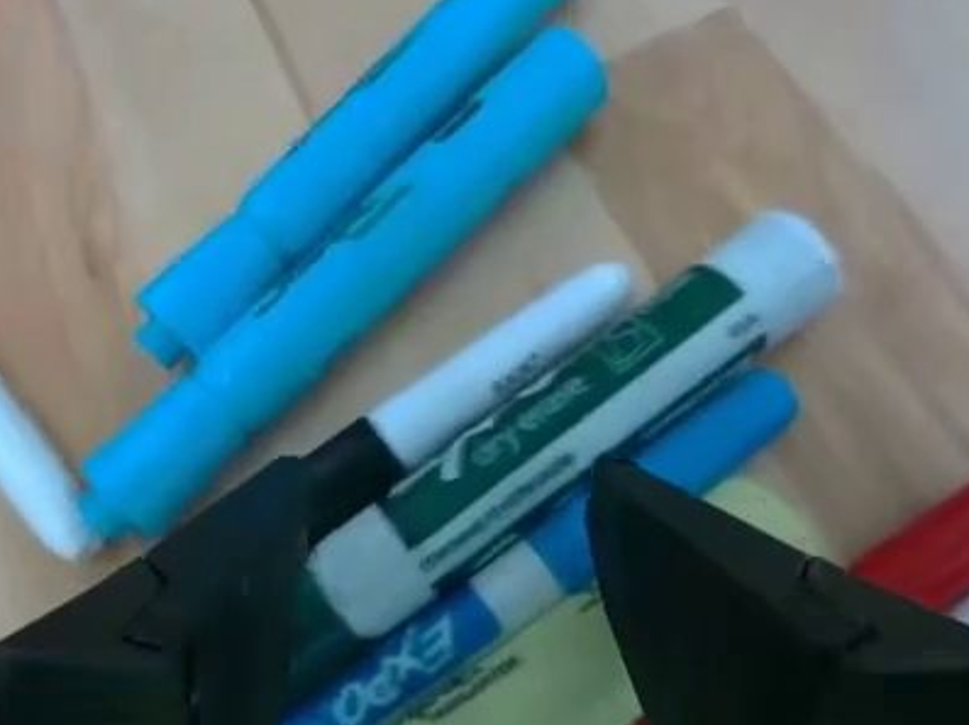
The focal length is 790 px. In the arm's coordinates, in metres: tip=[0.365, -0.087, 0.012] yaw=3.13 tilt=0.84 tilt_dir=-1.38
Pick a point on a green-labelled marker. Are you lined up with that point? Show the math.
Green-labelled marker: at (425, 511)
Going straight down, the gripper lands at: (462, 511)
Offset right in the picture ≈ -0.005 m
Offset up in the picture ≈ 0.000 m
Picture right, in the arm's axes = (cos(yaw), sin(yaw)) = (cos(3.13), sin(3.13)) = (-1.000, 0.012)
Picture up, in the arm's axes = (-sin(yaw), cos(yaw)) = (-0.012, -1.000)
Move = offset right × picture right + offset up × picture up = -0.005 × (-1.000, 0.012) + 0.000 × (-0.012, -1.000) = (0.005, 0.000) m
Target = tip + move = (0.365, -0.087) + (0.005, 0.000) = (0.370, -0.087) m
Length of the move = √(0.005² + 0.000²) = 0.005 m
Lined up (within 0.02 m)? 0.005 < 0.02, so yes
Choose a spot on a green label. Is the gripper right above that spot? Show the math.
Green label: at (608, 401)
Going straight down, the gripper lands at: (462, 511)
Offset right in the picture ≈ 0.023 m
Offset up in the picture ≈ 0.015 m
Picture right, in the arm's axes = (cos(yaw), sin(yaw)) = (cos(3.13), sin(3.13)) = (-1.000, 0.012)
Picture up, in the arm's axes = (-sin(yaw), cos(yaw)) = (-0.012, -1.000)
Move = offset right × picture right + offset up × picture up = 0.023 × (-1.000, 0.012) + 0.015 × (-0.012, -1.000) = (-0.023, -0.015) m
Target = tip + move = (0.365, -0.087) + (-0.023, -0.015) = (0.342, -0.102) m
Length of the move = √((-0.023)² + (-0.015)²) = 0.027 m
Lined up (within 0.02 m)? 0.027 ≥ 0.02, so no
